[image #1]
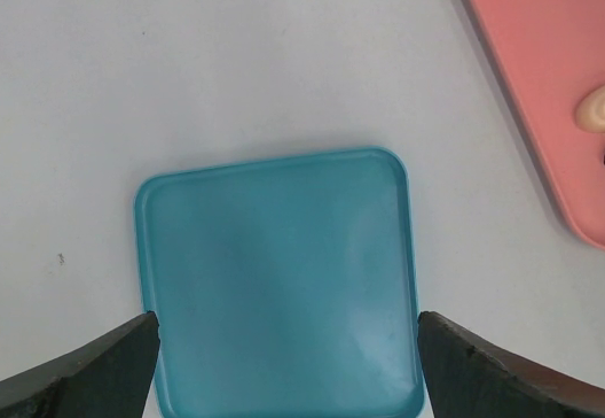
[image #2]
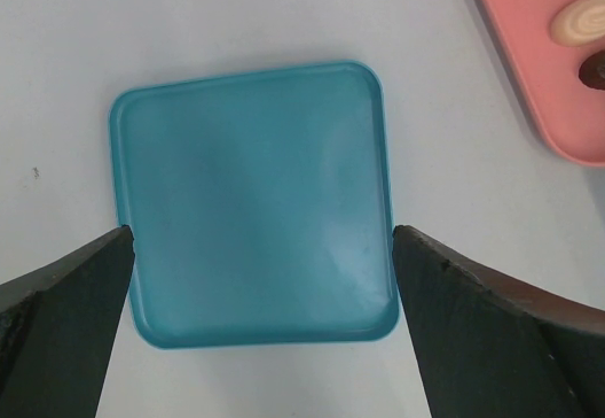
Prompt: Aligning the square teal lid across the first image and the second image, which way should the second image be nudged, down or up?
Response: Down

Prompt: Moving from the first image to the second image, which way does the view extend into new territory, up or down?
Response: Down

